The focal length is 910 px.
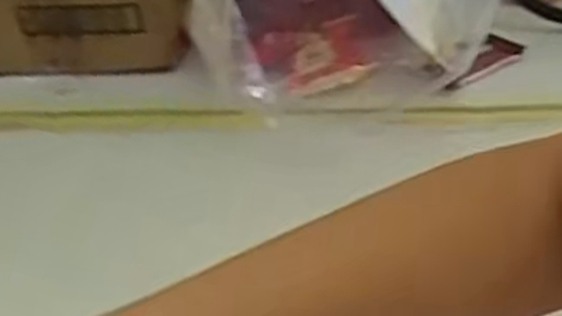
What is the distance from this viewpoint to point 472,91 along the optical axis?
629 mm

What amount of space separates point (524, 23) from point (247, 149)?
22.5cm

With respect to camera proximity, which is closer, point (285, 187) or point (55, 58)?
point (285, 187)

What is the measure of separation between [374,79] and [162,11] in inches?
6.65

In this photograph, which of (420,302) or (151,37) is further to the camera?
(151,37)

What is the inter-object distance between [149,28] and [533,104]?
294 millimetres

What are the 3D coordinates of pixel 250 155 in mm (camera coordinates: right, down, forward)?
(-21, -2, 639)

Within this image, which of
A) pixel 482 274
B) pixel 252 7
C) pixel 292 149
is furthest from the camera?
pixel 252 7

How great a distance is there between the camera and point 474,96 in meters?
0.63

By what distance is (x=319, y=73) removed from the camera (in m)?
0.66

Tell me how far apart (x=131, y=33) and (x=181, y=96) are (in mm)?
62

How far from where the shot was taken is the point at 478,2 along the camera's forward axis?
0.64 metres

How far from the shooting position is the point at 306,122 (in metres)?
0.64

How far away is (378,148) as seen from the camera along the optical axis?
0.62 m

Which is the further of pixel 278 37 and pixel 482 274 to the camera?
pixel 278 37

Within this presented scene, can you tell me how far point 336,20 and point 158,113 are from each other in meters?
0.15

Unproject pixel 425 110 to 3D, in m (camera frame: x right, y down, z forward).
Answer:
(0.100, -0.033, 0.625)

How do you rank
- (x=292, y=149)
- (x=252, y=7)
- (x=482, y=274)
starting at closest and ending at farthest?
(x=482, y=274)
(x=292, y=149)
(x=252, y=7)

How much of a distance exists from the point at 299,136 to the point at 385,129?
0.06m

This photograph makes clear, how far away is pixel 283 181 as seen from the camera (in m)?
0.64

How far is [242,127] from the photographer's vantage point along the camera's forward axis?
649 mm

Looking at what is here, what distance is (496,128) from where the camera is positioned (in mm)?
597

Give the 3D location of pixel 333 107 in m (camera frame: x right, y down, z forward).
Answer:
(0.038, -0.036, 0.646)
